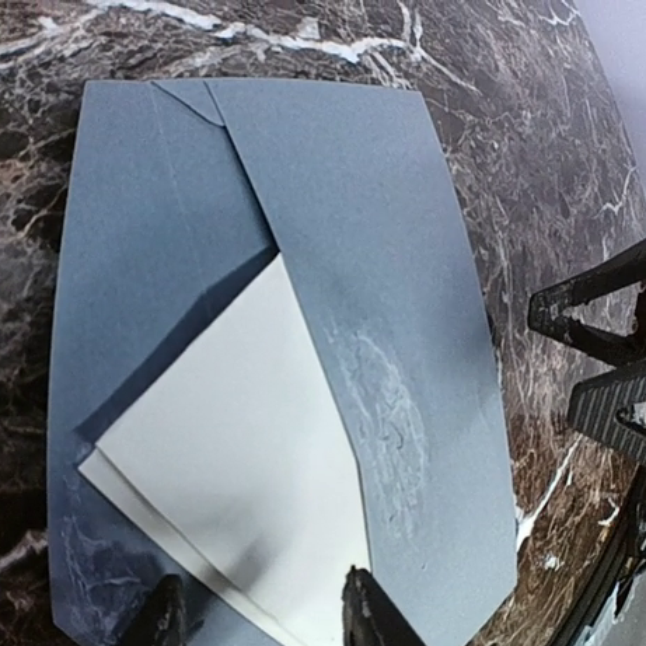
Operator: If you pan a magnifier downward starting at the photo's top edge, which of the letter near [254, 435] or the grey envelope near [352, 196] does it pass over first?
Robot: the grey envelope
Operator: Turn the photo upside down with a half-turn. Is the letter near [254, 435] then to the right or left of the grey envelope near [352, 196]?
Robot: right
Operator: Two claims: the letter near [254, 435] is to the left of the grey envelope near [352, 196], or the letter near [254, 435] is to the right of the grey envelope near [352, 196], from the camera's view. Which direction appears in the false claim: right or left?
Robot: right
